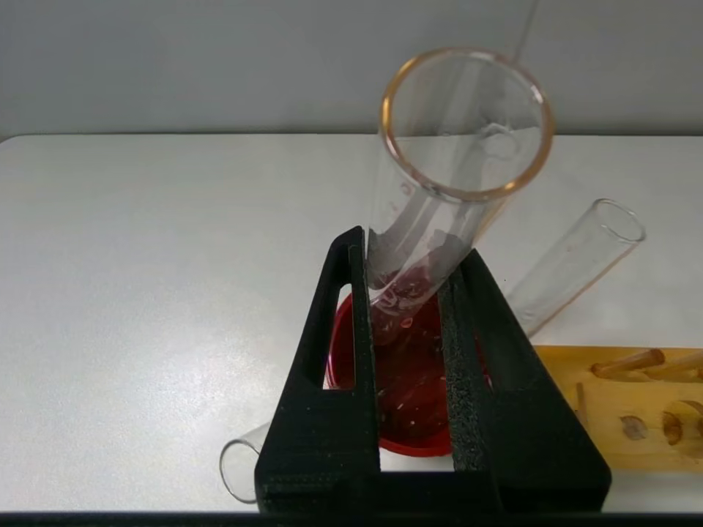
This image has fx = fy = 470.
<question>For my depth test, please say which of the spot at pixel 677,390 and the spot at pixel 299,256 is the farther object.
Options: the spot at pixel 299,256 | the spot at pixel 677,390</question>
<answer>the spot at pixel 299,256</answer>
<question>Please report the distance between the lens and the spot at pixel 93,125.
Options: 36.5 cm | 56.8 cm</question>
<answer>36.5 cm</answer>
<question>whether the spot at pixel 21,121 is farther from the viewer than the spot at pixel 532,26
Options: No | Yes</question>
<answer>Yes</answer>
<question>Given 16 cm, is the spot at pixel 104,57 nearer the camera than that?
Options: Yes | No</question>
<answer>No</answer>
